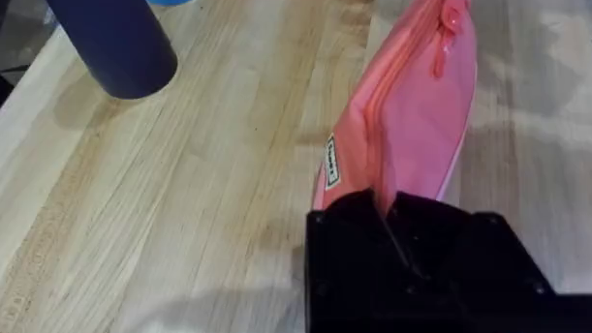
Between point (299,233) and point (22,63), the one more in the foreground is point (299,233).
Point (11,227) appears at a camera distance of 27 cm.
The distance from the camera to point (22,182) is 29 cm.
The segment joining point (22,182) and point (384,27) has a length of 35 cm.
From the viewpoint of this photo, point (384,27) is 36 cm away.
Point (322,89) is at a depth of 32 cm.
